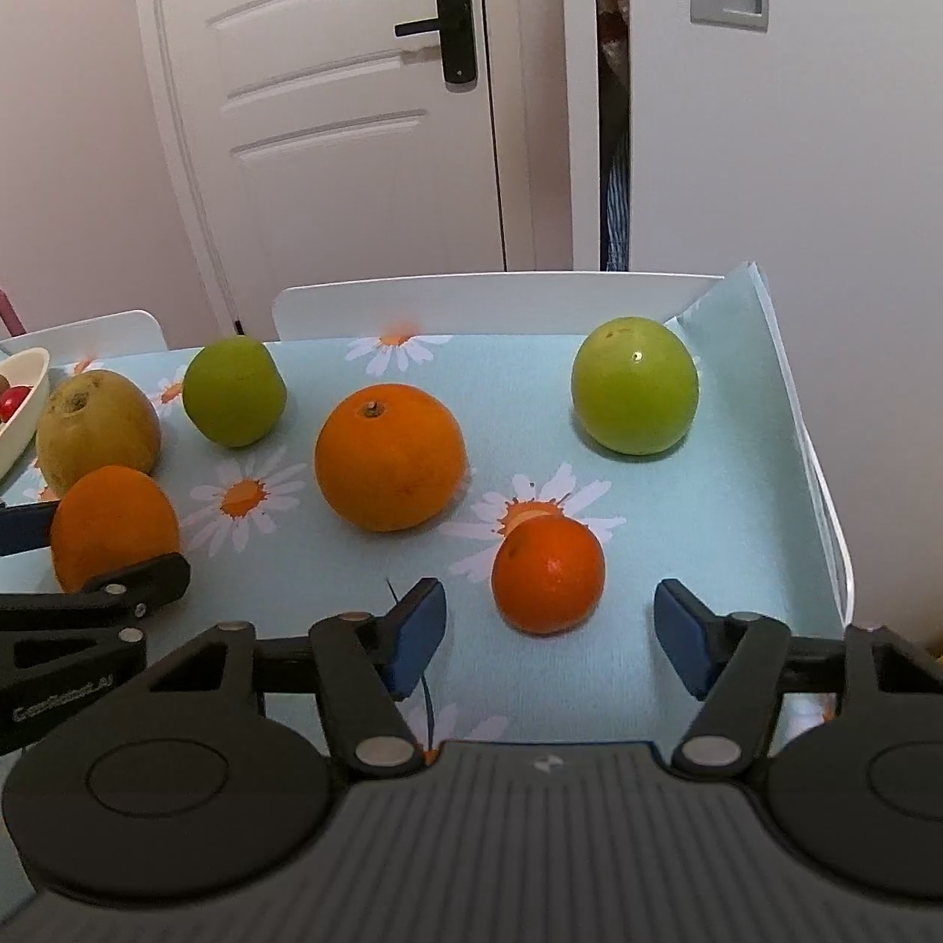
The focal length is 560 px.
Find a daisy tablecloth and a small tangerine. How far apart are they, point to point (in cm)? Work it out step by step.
Daisy tablecloth: pixel (725, 515), depth ≈ 20.1 cm
Small tangerine: pixel (548, 572), depth ≈ 15.6 cm
Offset in the image plane ≈ 6.8 cm
Depth offset = 20.1 − 15.6 = 4.5 cm
Total distance = √(offset in the image plane² + depth offset²) = √(6.8² + 4.5²) = 8.2 cm
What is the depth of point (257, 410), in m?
0.232
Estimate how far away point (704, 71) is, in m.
0.251
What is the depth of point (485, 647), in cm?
17.1
